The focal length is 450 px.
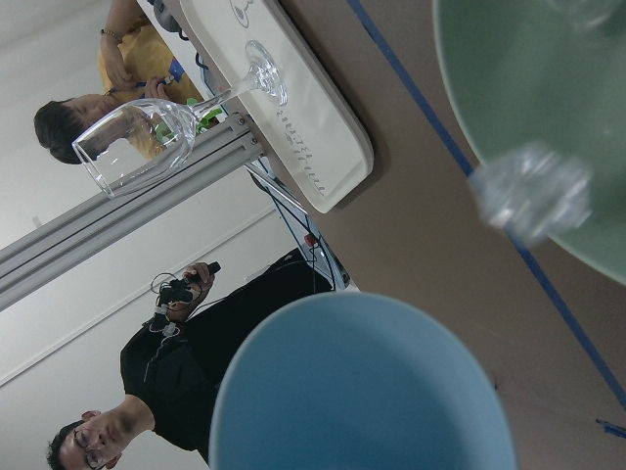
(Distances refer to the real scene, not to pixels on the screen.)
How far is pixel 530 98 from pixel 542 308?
173 millimetres

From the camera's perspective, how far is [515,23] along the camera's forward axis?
15.9cm

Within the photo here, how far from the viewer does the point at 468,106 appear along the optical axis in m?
0.163

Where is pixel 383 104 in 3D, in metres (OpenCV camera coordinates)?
(0.048, -0.092, 0.313)

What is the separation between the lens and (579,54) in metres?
0.159

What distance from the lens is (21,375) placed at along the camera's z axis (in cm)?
209.4

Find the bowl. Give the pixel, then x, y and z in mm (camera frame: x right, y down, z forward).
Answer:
(548, 109), at (85, -47, 165)

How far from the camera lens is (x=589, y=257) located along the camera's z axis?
15.3 centimetres

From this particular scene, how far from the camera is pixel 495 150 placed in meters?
0.167

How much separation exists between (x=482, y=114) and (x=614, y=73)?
4.4 cm

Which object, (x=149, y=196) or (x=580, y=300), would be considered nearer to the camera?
(x=580, y=300)

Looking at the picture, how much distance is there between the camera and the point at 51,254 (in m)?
0.571

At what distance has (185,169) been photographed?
2.023 ft

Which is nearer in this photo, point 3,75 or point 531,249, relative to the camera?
point 531,249

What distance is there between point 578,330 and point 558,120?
162 millimetres

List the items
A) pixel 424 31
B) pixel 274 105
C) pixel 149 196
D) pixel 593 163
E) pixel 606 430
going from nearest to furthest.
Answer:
1. pixel 593 163
2. pixel 424 31
3. pixel 606 430
4. pixel 274 105
5. pixel 149 196

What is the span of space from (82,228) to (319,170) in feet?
1.045

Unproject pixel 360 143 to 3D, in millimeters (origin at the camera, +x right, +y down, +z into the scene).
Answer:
(36, -72, 347)
